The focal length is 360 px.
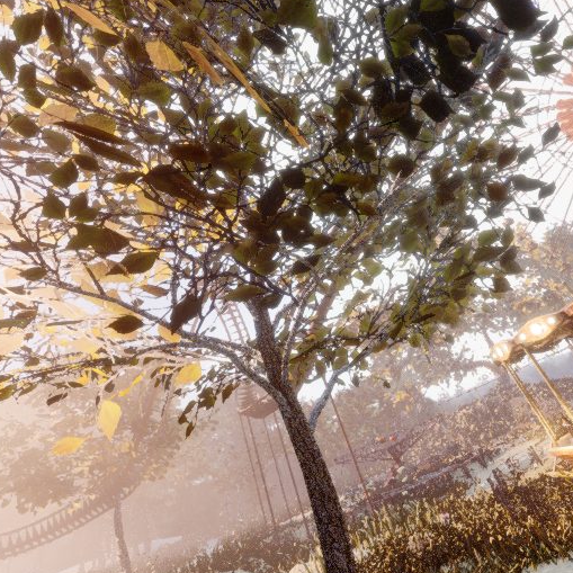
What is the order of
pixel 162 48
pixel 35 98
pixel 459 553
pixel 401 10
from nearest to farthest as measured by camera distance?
pixel 35 98 < pixel 401 10 < pixel 162 48 < pixel 459 553

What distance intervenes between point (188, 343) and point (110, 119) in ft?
4.45

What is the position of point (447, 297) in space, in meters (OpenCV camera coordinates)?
(1.54, 0.10, 3.36)

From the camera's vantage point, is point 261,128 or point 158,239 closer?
point 261,128

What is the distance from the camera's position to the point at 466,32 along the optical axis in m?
1.32

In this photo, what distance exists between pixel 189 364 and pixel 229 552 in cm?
2828

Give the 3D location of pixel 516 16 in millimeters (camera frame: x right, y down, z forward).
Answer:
(726, -855, 1032)

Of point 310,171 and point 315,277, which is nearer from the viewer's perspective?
point 315,277

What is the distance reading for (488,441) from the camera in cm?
4296

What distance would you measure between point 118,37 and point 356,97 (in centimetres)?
113

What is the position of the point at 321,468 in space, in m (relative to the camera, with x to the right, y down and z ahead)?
(0.25, 1.26, 2.61)

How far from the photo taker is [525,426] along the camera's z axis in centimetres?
4277

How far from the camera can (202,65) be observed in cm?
85

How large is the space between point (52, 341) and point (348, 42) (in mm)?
2301

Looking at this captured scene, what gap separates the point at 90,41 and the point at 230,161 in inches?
107

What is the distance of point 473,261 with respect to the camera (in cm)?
314

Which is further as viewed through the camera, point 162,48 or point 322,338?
point 322,338

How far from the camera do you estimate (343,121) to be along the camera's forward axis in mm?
1343

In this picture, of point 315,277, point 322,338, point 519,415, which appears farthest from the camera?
point 519,415

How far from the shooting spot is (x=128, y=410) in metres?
35.0

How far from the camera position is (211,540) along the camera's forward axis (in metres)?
72.4

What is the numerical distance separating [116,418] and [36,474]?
3671 centimetres

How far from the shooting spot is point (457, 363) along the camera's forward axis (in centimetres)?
5758
